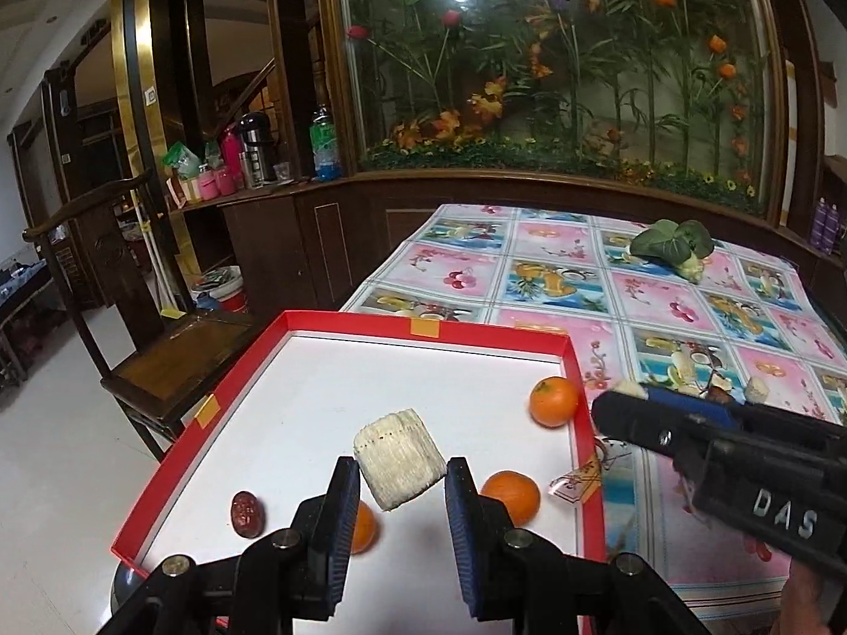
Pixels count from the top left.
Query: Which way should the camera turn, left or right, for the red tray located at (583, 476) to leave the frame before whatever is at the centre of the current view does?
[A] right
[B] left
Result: [B] left
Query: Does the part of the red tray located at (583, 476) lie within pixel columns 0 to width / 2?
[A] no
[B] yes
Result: [A] no
